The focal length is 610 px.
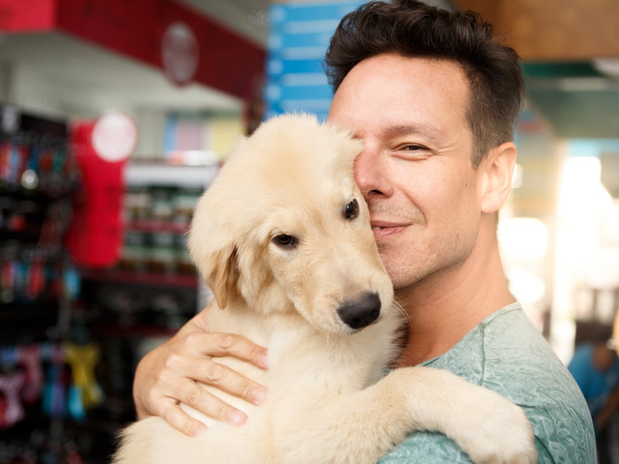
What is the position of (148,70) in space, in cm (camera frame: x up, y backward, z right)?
(244, -924, -243)

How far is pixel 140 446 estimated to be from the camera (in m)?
1.65

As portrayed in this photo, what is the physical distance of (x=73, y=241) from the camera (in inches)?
244

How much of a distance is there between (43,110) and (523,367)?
1160cm

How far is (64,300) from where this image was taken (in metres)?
5.74

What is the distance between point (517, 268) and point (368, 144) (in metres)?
6.34

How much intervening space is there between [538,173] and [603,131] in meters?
4.64

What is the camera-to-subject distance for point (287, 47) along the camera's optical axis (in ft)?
13.0

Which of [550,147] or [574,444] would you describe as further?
[550,147]

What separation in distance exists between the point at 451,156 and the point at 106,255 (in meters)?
5.14

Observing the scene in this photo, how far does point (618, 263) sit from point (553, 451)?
9.27 ft

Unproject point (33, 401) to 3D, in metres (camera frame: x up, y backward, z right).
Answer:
(-1.50, -5.39, -2.43)

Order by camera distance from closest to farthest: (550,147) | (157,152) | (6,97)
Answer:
1. (550,147)
2. (6,97)
3. (157,152)

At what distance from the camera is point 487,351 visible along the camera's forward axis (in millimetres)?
1413

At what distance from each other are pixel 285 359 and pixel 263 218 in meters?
0.36

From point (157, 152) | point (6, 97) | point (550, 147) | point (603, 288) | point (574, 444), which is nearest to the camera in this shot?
point (574, 444)

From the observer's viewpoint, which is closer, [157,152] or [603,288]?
[603,288]

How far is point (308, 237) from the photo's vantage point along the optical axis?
5.15 feet

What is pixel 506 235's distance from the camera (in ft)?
28.6

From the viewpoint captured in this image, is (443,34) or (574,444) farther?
(443,34)

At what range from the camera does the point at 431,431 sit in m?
1.37

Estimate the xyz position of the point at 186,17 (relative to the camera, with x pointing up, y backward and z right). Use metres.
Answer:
(2.99, -8.56, -1.72)

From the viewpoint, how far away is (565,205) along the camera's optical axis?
4.11 m
